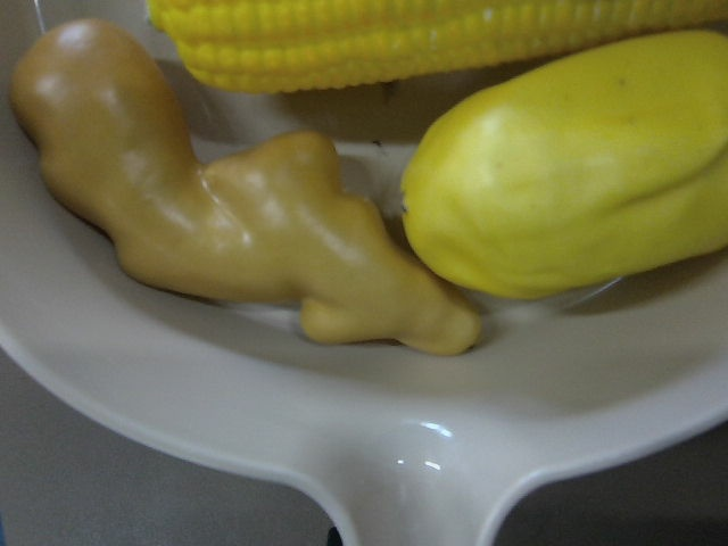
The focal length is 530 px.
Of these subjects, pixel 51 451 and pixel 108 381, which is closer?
pixel 108 381

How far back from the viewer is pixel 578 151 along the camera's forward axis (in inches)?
3.97

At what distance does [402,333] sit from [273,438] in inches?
1.60

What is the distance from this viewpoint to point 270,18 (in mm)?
101

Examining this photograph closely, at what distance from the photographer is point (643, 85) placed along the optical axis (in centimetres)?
10.5

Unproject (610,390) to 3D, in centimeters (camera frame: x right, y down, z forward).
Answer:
(5.6, 2.6, 12.0)

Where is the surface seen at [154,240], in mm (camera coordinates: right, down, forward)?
(-48, -8, 122)

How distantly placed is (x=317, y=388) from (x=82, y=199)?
70 mm

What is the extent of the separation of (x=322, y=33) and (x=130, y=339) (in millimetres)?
78

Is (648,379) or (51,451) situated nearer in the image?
(648,379)

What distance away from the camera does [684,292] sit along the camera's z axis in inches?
5.05

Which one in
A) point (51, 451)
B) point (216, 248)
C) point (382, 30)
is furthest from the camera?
point (51, 451)

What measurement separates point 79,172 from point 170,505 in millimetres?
143

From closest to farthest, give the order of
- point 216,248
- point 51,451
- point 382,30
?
point 382,30, point 216,248, point 51,451

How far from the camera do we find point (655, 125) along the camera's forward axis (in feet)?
0.335

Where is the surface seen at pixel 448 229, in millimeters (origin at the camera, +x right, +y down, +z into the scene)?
(18, -10, 112)

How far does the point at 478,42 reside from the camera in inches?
4.05

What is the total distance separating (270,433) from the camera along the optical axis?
0.113 metres

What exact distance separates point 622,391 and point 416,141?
0.273 ft

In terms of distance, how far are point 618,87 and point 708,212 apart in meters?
0.031

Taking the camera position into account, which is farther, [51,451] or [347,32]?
[51,451]

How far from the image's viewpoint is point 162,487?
0.668 feet

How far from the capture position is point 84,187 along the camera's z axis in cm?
12.0
